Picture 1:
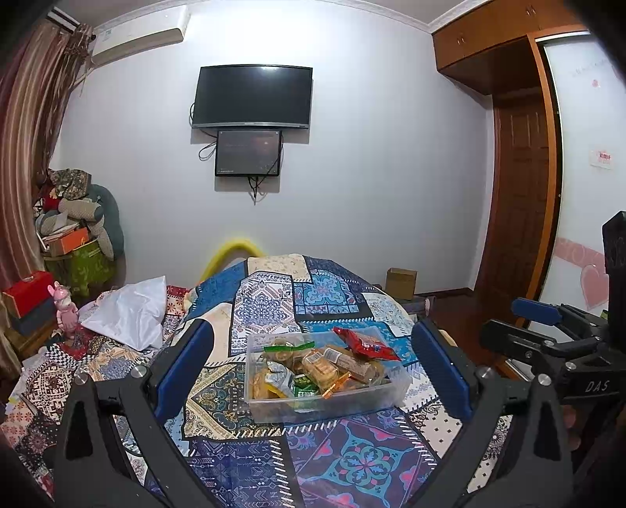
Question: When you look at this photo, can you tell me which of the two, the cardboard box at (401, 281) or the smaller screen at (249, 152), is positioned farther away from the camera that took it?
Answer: The cardboard box

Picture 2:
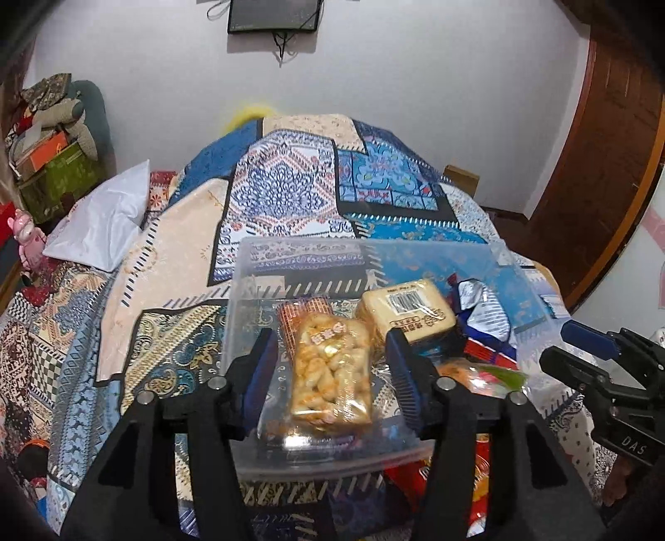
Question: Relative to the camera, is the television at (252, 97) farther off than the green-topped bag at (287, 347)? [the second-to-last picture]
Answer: Yes

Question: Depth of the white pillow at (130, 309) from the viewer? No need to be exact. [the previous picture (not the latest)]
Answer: Approx. 0.7 m

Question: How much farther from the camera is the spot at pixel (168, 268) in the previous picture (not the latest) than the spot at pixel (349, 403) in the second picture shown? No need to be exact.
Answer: 1.3 m

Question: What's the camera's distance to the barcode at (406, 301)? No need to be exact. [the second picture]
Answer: Approx. 0.2 m

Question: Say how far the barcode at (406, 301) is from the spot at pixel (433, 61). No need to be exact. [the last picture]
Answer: Approx. 1.4 m

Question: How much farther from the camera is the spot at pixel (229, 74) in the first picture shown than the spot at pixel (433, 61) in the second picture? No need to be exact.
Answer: 0.2 m

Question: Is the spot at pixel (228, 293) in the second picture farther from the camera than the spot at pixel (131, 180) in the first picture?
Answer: No

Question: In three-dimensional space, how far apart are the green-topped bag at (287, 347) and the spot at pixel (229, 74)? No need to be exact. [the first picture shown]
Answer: Approx. 1.5 m

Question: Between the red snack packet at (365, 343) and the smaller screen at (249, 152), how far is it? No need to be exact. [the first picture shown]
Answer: Approx. 1.3 m

